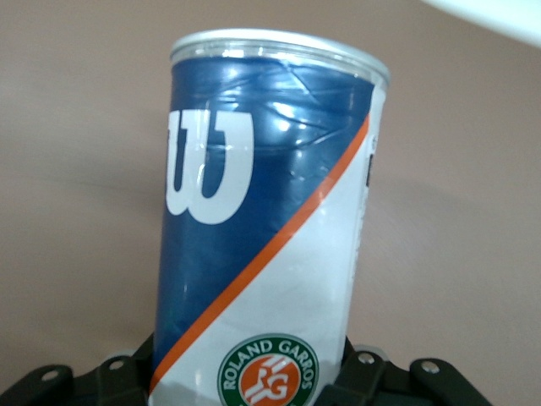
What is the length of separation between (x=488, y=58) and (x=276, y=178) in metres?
0.251

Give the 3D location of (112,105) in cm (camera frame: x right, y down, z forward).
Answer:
(-12.4, -7.6, 25.1)

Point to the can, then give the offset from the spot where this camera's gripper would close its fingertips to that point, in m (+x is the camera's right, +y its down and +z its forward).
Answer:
(265, 228), offset (0.009, -0.053, -0.070)

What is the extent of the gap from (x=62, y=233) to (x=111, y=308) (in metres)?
0.068

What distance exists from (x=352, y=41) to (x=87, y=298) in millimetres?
283

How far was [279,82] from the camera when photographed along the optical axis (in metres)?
0.089

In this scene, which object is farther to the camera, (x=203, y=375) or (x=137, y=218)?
(x=137, y=218)

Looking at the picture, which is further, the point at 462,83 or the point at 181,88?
the point at 462,83

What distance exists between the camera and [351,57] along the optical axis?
91mm

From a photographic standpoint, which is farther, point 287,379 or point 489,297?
point 489,297

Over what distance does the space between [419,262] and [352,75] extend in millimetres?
195

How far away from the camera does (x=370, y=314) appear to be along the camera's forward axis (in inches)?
9.69

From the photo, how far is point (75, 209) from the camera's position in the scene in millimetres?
249

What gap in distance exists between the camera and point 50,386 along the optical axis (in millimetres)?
97

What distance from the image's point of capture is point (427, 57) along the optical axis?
25.0 centimetres

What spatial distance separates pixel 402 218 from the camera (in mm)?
247

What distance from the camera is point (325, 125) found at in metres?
0.092

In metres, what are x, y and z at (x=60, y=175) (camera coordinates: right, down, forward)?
(-0.163, -0.022, 0.250)
